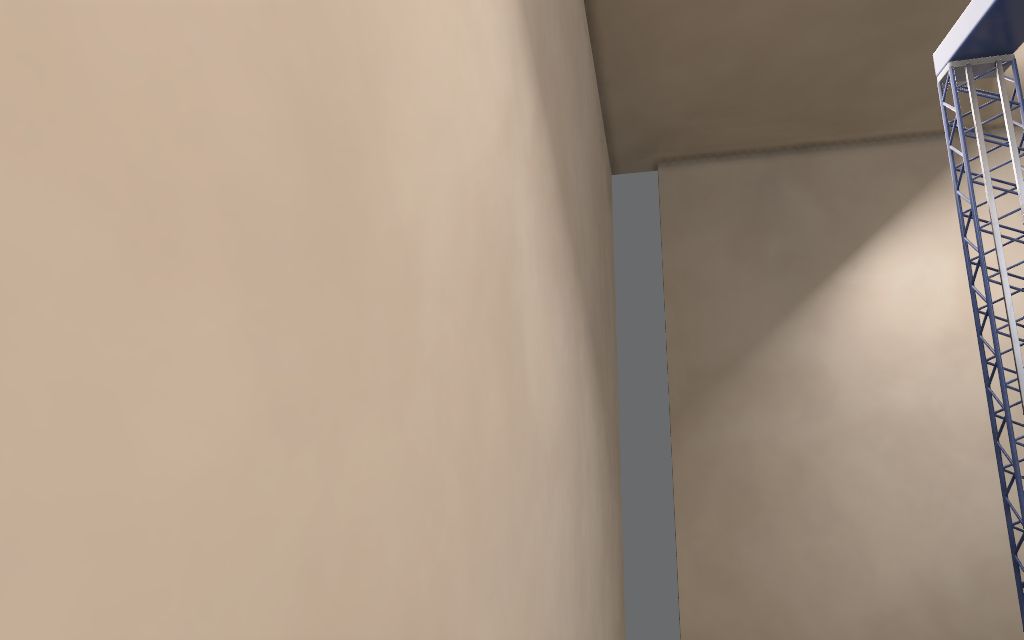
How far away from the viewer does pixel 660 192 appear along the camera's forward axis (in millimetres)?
2459

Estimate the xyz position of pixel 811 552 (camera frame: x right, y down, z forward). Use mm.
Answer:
(1058, 821, 2066)

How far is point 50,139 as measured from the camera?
0.456 feet

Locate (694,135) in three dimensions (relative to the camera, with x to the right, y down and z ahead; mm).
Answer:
(708, -716, 2270)

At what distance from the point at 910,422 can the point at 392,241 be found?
2329 millimetres

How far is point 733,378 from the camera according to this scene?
2243mm

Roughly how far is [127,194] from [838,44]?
2078 mm

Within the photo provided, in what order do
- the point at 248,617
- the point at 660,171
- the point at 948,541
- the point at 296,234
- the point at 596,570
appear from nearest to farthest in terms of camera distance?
1. the point at 248,617
2. the point at 296,234
3. the point at 596,570
4. the point at 948,541
5. the point at 660,171

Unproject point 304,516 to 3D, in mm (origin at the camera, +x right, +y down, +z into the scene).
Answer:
(-83, 78, 233)

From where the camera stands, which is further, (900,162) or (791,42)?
(900,162)

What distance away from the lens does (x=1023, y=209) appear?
1.14 meters

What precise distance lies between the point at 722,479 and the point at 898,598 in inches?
25.98

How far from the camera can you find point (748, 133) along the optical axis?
2.25m

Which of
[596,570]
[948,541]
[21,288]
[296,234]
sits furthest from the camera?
[948,541]

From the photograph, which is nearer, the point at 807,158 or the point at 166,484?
the point at 166,484

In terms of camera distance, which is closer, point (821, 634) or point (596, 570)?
point (596, 570)

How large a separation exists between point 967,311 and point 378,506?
8.171 feet

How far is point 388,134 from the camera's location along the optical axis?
325 millimetres

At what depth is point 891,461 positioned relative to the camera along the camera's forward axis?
2065 millimetres

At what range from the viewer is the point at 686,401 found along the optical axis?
2266 mm

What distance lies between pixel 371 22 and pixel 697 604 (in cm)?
228.6

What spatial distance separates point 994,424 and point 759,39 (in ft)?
3.97

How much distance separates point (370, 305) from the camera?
296 millimetres
